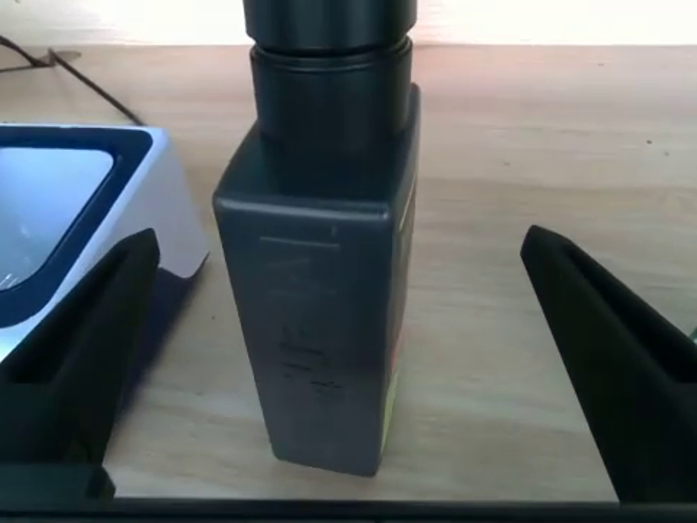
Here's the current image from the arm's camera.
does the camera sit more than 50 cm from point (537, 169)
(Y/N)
N
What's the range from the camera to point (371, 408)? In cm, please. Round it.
12 cm
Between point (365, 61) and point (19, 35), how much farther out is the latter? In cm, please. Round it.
38 cm
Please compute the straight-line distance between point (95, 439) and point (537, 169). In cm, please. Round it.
25 cm
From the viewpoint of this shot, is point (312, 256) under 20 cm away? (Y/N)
Y
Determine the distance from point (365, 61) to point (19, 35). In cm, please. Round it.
55 cm
